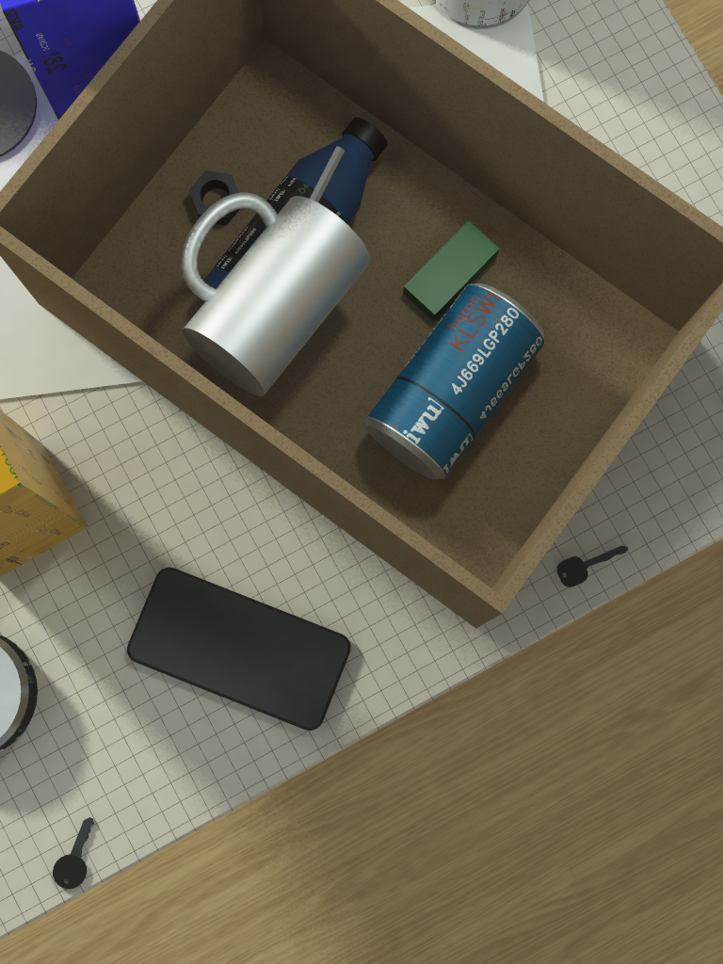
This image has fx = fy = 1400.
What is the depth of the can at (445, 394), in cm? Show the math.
Real size ≈ 12.9 cm
Edge pixels: (398, 457), (515, 301)
Apparent size = sqrt((515 - 398)^2 + (457 - 301)^2) = 195 px
Distance = focal length * real size / apparent size = 1400 * 12.9 / 195 = 92.6 cm
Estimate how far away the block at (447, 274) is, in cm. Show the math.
Real size ≈ 6.9 cm
Edge pixels: (417, 305), (485, 235)
Apparent size = sqrt((485 - 417)^2 + (305 - 235)^2) = 98 px
Distance = focal length * real size / apparent size = 1400 * 6.9 / 98 = 98.6 cm
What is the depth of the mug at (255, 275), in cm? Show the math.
Real size ≈ 12.2 cm
Edge pixels: (195, 351), (315, 201)
Apparent size = sqrt((315 - 195)^2 + (351 - 201)^2) = 192 px
Distance = focal length * real size / apparent size = 1400 * 12.2 / 192 = 89.0 cm
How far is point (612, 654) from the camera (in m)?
1.559
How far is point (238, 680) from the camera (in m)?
0.941
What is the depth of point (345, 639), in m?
0.946
